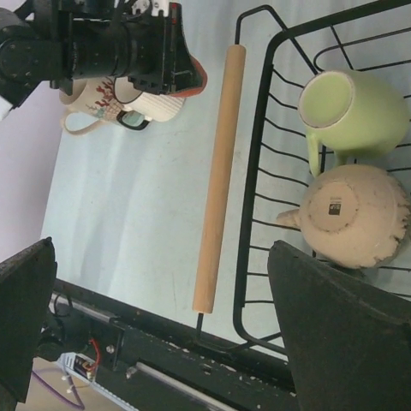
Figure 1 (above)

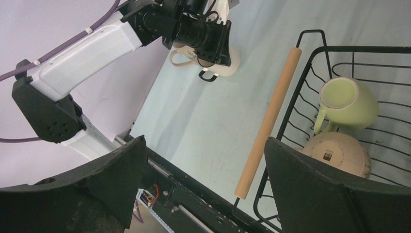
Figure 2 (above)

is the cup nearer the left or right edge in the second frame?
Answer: right
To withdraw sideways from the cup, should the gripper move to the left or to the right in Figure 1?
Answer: left
